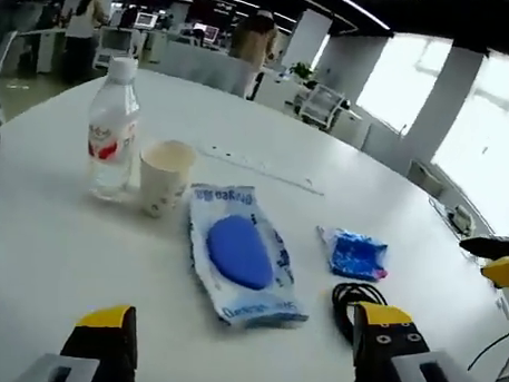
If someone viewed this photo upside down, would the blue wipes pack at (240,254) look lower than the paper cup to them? No
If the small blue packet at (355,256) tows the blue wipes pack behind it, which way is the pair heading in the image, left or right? Right
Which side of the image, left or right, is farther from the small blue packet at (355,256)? Left
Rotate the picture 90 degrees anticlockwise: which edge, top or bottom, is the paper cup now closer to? Bottom
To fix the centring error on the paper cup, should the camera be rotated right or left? Left
